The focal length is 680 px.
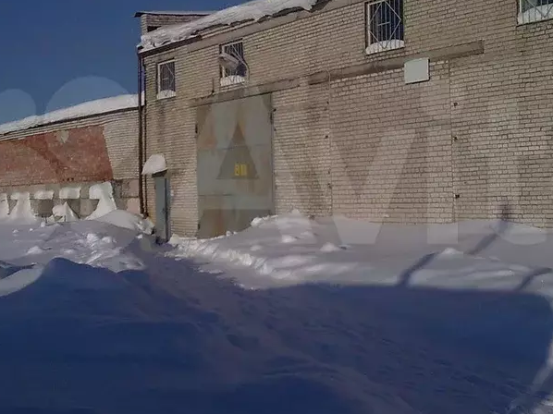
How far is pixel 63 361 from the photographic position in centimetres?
505

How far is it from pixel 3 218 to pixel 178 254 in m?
12.8

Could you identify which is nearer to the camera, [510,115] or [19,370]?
[19,370]

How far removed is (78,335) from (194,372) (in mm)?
1466

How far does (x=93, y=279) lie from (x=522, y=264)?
5482 mm

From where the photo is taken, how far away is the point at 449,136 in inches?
454

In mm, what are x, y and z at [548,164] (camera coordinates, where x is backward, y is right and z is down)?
(-10148, 4167, -643)

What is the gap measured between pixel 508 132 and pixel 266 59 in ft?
21.5

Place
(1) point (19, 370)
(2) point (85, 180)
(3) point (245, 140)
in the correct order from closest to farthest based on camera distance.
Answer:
(1) point (19, 370) < (3) point (245, 140) < (2) point (85, 180)

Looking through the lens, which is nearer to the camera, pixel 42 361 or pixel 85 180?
pixel 42 361

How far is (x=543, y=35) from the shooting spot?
10.2 m

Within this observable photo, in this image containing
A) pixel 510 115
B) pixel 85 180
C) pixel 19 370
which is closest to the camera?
pixel 19 370

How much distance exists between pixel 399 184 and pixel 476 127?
6.34 feet

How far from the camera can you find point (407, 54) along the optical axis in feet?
40.1

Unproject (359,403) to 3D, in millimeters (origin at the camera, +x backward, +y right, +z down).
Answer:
(-4299, 523, 1231)

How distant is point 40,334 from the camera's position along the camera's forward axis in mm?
5933

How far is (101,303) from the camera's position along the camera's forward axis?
7.52m

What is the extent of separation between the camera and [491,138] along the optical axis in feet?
35.8

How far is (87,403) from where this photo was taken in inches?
163

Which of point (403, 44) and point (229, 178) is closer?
point (403, 44)

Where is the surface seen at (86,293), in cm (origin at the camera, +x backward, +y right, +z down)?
(-802, -220, 100)

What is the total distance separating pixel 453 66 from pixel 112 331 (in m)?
7.78

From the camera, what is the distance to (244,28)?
16.1 m
